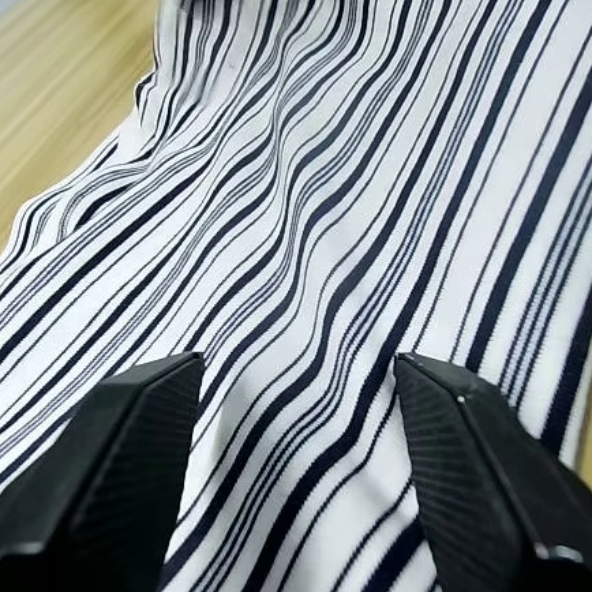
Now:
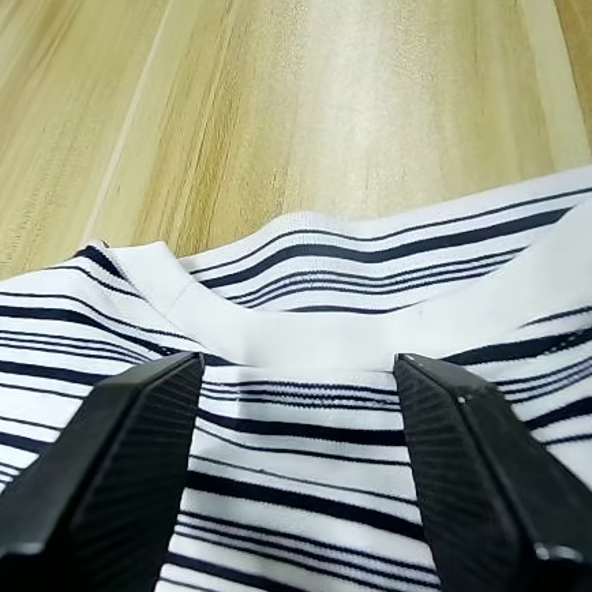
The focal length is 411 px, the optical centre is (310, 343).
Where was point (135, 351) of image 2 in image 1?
hidden
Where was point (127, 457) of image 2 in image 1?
on the gripper
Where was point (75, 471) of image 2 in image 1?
on the gripper
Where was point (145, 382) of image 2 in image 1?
on the gripper
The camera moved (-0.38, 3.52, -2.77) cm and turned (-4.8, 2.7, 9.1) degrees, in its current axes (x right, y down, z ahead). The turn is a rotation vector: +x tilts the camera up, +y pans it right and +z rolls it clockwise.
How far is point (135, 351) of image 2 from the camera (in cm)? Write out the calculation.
In image 1: hidden, so can't triangulate
Depth ≈ 14.0 cm
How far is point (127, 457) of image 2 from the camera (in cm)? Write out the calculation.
In image 1: it moves with the camera, so can't triangulate
Depth ≈ 6.3 cm
